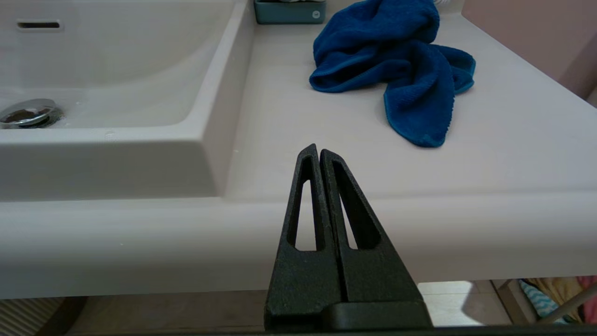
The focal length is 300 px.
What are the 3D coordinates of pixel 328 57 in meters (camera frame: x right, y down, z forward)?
(0.033, -0.126, 0.337)

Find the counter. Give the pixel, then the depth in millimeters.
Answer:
(326, 117), 311 millimeters

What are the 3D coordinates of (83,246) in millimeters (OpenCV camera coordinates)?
(-148, 52, 204)

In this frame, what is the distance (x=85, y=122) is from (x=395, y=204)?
415mm

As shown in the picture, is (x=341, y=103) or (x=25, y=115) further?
(x=25, y=115)

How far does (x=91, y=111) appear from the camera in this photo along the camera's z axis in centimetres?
42.7

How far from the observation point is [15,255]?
0.665 feet

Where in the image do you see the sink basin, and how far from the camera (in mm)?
(121, 65), 454 mm

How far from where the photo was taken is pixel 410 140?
0.279 m

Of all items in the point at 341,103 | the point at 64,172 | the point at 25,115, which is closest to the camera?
the point at 64,172

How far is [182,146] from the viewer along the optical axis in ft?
0.641

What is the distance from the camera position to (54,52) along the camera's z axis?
444 mm

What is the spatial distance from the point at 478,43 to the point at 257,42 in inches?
13.11

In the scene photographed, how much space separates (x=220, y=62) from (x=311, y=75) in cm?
10.7

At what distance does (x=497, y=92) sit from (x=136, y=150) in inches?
14.69

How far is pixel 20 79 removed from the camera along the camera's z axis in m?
0.458

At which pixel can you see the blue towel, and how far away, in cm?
(396,60), 33.4 cm

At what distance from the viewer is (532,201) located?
220mm

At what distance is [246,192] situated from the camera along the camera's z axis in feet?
0.775

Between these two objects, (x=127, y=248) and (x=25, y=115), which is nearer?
(x=127, y=248)
